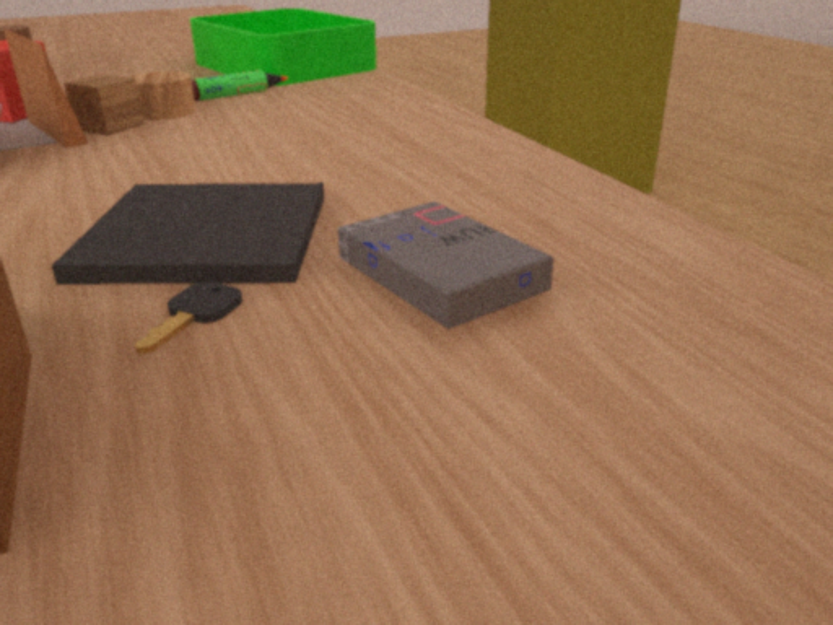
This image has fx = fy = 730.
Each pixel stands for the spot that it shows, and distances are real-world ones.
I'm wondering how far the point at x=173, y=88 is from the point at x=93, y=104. 6.0 cm.
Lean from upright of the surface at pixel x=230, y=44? 0 deg.
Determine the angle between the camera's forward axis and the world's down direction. 61 deg.
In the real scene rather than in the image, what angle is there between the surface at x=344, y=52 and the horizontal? 90 deg.
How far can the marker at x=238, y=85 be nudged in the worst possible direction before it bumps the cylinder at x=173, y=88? 0.6 cm.
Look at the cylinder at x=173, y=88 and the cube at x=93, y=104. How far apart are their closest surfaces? 1.1 cm.
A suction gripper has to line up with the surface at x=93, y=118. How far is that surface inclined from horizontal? 90 deg.
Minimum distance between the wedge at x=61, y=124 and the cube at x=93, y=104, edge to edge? 0.5 cm.
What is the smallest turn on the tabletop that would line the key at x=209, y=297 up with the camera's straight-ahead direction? 23 deg.
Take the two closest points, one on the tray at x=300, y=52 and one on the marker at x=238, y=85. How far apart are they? 1.0 cm.
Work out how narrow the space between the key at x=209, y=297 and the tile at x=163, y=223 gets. 0.6 cm.
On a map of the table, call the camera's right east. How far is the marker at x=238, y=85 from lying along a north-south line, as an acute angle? 57 deg.
